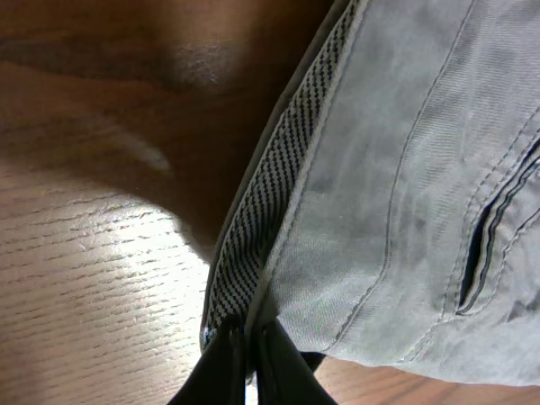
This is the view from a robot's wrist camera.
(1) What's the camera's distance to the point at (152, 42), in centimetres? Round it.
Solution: 8 cm
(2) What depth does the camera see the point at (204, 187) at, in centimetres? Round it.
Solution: 11 cm
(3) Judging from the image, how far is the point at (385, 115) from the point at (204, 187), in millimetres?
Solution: 61 mm
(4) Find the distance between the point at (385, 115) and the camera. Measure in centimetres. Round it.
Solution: 12 cm
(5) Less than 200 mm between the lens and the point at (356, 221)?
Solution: yes
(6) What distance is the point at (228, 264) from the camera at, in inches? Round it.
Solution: 4 in
